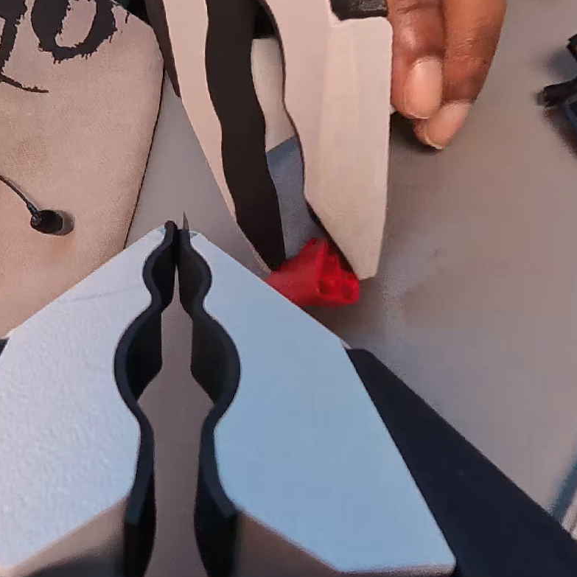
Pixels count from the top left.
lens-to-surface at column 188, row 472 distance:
8 inches
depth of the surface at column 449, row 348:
6 inches
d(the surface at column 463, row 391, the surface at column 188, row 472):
4 inches
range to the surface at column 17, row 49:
11 inches
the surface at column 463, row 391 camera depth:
6 inches
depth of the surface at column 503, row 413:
6 inches
